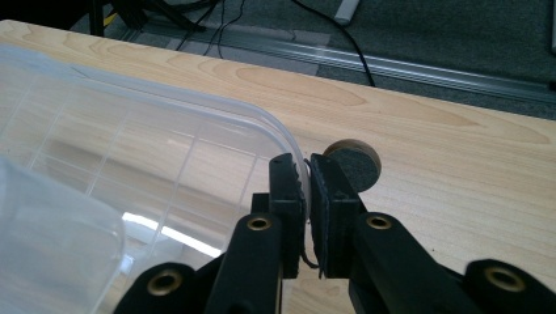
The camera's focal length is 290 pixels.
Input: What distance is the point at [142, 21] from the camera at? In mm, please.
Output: 1386 mm.
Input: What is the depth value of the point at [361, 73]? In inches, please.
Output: 42.8 in.
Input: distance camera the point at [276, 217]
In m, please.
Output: 0.072 m.
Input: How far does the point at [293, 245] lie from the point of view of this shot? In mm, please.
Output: 78 mm.
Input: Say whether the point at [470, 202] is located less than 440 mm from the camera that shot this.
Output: Yes.
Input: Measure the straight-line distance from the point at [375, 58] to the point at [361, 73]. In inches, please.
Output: 3.8 in.
